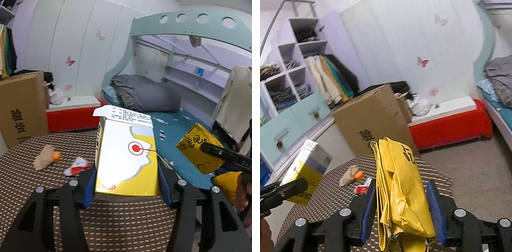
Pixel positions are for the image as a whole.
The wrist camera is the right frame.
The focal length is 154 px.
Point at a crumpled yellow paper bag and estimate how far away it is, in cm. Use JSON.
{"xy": [400, 196], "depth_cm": 8.9}
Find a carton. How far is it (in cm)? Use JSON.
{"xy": [308, 166], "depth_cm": 17.5}
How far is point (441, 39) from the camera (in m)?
1.24
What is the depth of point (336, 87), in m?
1.22
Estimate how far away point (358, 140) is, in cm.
122.5
